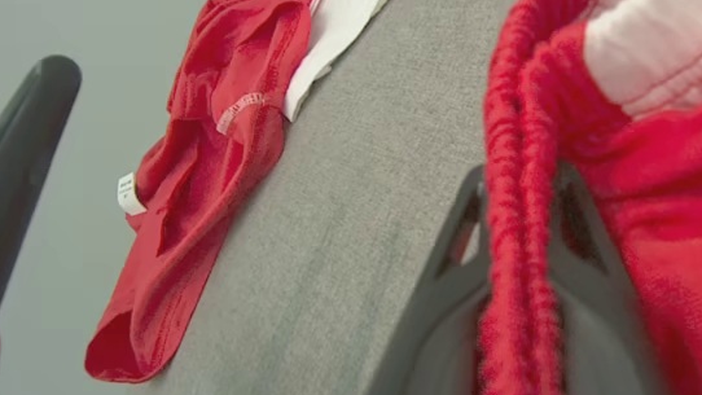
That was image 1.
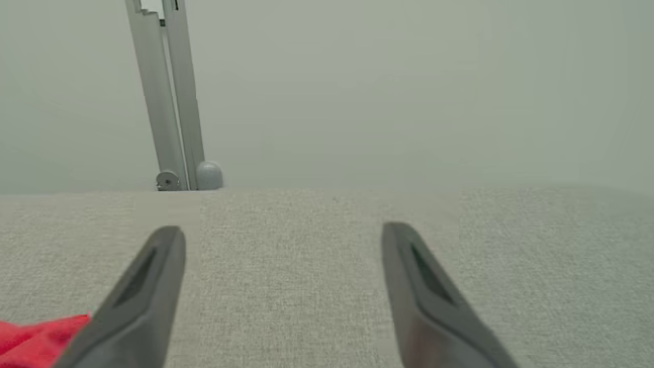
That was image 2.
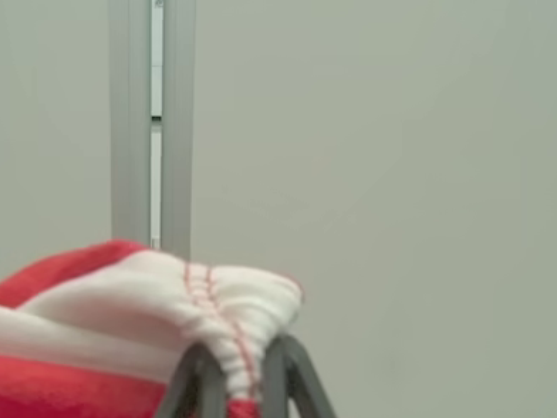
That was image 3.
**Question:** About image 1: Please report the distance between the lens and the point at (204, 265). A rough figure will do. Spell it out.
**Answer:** Sixteen inches

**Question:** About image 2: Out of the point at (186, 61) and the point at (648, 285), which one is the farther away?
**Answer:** The point at (186, 61)

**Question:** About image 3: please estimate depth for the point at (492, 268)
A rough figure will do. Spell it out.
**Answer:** Twenty-six inches

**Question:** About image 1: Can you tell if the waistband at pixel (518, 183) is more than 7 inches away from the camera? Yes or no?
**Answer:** No

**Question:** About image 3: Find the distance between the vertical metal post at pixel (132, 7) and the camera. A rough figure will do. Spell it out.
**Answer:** Twenty-six inches

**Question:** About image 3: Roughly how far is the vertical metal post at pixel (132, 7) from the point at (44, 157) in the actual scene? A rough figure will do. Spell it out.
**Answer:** Six inches

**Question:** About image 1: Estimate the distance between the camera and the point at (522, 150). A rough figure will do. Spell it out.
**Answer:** Four inches

